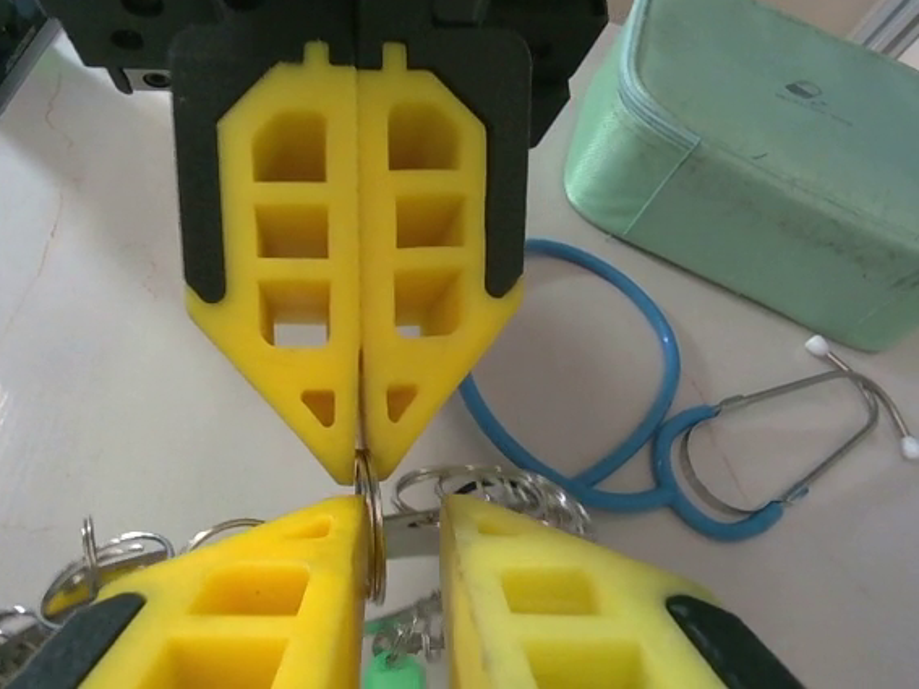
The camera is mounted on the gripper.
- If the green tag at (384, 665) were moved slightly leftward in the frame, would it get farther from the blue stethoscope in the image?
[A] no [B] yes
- B
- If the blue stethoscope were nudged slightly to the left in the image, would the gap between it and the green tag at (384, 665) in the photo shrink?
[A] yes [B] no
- A
